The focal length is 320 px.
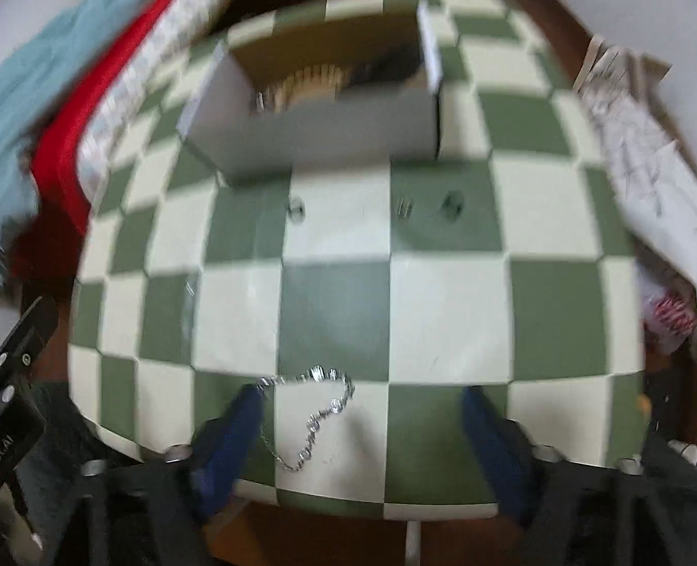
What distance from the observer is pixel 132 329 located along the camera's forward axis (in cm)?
25.2

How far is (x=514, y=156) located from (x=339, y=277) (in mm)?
161

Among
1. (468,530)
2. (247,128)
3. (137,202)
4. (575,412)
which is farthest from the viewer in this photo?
(468,530)

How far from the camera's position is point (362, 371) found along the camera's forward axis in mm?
194

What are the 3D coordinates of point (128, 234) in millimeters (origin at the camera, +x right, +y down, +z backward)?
(-240, -57, -284)

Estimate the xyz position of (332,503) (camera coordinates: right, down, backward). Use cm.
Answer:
(-1.3, 14.8, -17.6)

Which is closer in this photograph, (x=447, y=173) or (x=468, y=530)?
(x=447, y=173)

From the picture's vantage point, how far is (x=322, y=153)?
0.733 ft

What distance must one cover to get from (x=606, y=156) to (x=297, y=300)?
279mm

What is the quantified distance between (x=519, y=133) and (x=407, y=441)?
242mm

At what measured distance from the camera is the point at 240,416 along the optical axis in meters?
0.09

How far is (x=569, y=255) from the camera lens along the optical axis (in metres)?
0.18

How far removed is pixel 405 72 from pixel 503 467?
256mm

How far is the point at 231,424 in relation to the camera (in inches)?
3.33

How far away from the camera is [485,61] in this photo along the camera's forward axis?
232mm

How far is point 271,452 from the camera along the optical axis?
0.638 ft

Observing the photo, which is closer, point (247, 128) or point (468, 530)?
point (247, 128)

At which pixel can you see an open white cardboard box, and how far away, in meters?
[312,126], 0.192 meters

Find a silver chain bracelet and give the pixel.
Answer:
(320, 414)

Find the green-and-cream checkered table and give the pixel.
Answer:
(394, 306)
